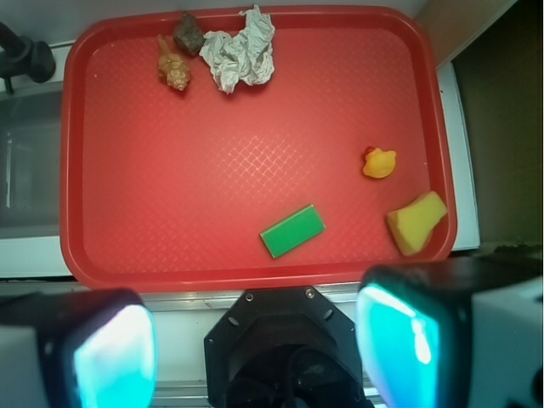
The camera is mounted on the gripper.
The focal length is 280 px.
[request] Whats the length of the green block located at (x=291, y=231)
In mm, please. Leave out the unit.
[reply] 63
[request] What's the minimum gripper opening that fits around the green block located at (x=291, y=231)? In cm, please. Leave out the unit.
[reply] 3.0
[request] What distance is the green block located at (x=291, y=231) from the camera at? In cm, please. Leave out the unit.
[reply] 28.3
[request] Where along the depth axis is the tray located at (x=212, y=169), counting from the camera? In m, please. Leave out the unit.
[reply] 0.296
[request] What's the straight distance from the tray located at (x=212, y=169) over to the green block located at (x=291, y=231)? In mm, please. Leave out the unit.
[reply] 105
